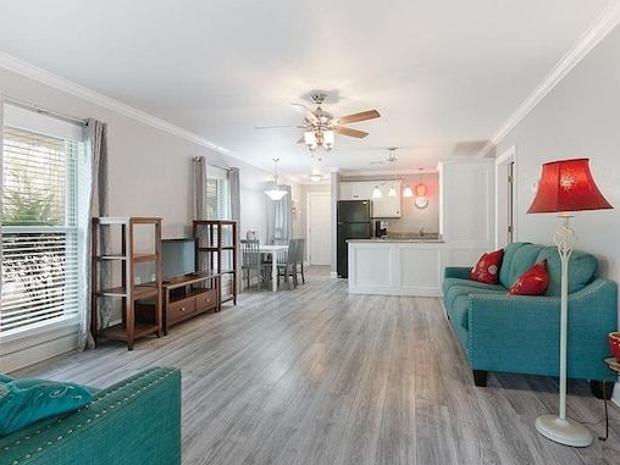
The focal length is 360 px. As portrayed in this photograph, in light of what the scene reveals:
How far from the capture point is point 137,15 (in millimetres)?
2286

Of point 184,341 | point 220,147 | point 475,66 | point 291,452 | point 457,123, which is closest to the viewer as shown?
point 291,452

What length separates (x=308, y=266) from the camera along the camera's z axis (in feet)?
33.2

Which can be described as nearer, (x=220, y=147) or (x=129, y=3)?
(x=129, y=3)

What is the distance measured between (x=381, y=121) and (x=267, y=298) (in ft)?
10.8

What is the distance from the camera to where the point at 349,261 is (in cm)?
625

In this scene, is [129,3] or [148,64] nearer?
[129,3]

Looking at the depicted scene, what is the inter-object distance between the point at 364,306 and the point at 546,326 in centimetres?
297

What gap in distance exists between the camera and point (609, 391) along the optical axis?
2.30m

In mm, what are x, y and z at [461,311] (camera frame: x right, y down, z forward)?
(1193, 621, 2752)

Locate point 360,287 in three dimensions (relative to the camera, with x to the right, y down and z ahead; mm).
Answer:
(887, 952, 6151)

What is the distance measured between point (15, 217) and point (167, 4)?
7.27 feet

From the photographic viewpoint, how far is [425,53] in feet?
8.89

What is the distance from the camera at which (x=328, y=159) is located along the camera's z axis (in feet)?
22.9

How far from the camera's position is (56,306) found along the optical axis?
3420 mm

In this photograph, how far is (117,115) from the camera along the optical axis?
3989 millimetres

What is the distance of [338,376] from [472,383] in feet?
3.27

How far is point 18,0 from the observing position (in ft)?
7.15

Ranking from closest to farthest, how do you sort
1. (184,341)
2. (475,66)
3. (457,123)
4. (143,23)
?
(143,23) < (475,66) < (184,341) < (457,123)

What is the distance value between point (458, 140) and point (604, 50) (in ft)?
10.6

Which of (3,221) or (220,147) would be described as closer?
(3,221)

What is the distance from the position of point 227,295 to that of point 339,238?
3275mm

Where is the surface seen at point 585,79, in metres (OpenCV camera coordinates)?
(2.08, -1.15, 2.61)
